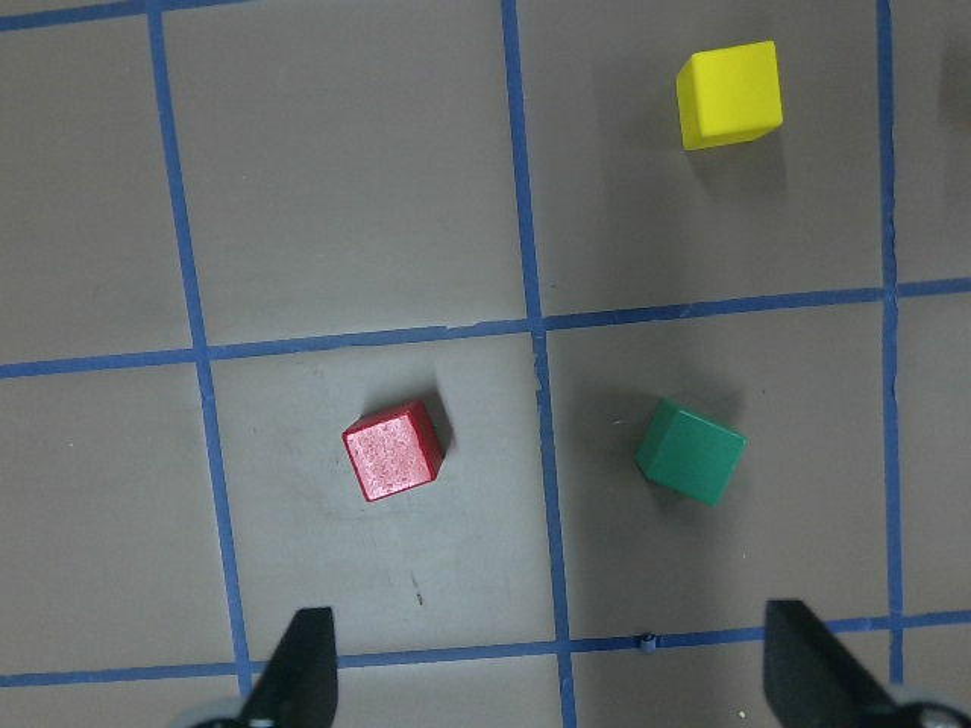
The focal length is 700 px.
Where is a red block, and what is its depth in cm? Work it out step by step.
Location: (392, 446)
Edges: (353, 464), (436, 436)
Size in the image = √((436 − 353)² + (464 − 436)²) = 88 px
Real size ≈ 6.0 cm
Distance = focal length × real size ÷ size in the image = 700 × 6.0 ÷ 88 = 47.7 cm
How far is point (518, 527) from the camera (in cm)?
50.8
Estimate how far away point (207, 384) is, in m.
0.503
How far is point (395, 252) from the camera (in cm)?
48.7
